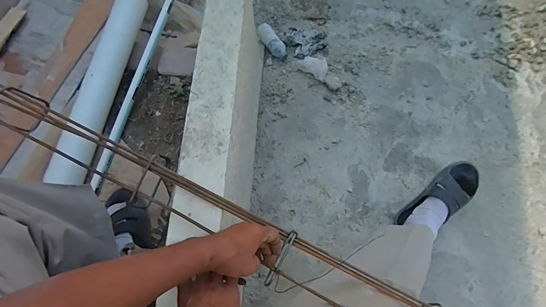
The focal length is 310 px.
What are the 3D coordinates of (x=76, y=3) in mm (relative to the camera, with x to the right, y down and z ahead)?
(-654, -500, 1025)

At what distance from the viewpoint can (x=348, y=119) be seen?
43.09 inches

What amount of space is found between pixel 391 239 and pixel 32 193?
0.774 m

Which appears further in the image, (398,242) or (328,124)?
(328,124)

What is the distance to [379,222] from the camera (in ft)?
3.188

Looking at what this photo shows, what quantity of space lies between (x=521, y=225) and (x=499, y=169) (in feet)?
0.606

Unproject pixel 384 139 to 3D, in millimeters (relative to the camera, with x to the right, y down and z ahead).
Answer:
(390, -49, 1070)

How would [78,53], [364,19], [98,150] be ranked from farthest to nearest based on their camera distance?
[364,19] → [78,53] → [98,150]

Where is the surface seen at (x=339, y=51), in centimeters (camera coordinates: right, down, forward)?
(26.6, -40.7, 122.9)

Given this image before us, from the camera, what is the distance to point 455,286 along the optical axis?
0.924 meters

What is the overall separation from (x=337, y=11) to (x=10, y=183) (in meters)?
1.249

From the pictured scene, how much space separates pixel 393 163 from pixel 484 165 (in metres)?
0.299

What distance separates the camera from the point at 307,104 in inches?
43.55

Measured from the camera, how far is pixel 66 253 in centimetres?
51.1

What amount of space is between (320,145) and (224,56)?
0.509 m

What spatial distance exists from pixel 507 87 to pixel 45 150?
1534mm

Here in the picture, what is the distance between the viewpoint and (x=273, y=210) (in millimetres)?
989

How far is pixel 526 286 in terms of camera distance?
90.1 cm

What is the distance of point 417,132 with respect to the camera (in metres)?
1.072

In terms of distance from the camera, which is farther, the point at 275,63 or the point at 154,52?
the point at 275,63

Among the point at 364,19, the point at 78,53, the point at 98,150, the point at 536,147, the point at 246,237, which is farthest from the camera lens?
the point at 364,19

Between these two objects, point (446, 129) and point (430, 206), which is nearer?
point (430, 206)

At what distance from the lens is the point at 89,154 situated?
83.1 cm
